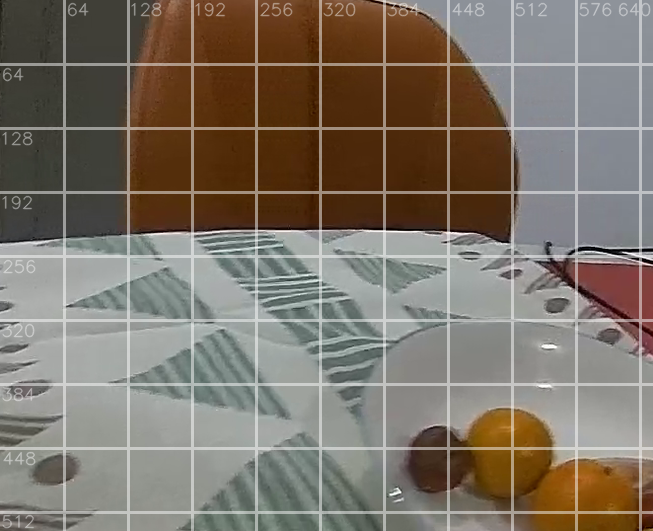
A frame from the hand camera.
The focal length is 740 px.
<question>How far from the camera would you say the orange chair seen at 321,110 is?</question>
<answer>79.8 cm</answer>
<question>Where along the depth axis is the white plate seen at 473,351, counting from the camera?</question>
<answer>34.5 cm</answer>
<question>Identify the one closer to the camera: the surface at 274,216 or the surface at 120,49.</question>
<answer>The surface at 274,216</answer>
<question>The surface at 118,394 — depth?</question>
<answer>29.8 cm</answer>
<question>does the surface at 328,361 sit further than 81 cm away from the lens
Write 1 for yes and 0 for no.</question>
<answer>0</answer>
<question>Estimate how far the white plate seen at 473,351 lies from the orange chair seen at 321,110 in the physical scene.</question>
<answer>50.6 cm</answer>
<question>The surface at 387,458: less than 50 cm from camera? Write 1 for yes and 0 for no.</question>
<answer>1</answer>
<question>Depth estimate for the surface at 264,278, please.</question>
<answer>44.0 cm</answer>
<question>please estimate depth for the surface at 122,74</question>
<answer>157.0 cm</answer>
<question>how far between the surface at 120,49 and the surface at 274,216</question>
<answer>97.6 cm</answer>
